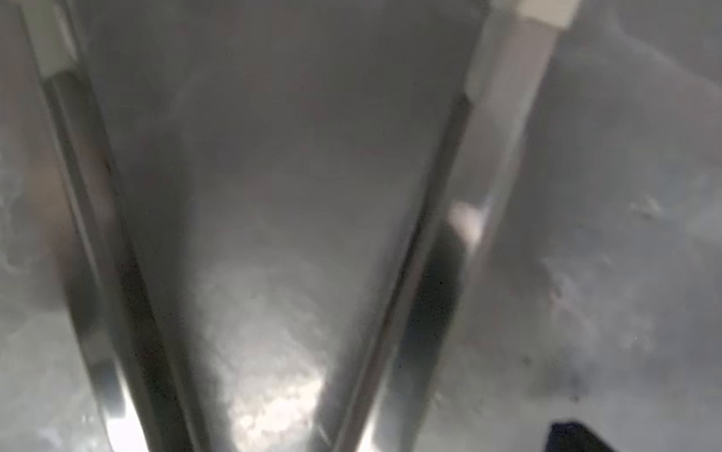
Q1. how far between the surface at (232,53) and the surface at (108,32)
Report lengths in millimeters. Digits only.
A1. 22

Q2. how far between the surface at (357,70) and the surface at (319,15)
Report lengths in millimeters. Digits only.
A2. 11

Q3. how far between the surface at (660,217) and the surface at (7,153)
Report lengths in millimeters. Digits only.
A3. 116

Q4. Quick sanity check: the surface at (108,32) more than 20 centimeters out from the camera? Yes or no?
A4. no

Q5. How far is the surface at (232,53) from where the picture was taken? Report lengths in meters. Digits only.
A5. 0.095

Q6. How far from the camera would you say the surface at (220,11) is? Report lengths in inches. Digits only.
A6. 3.7

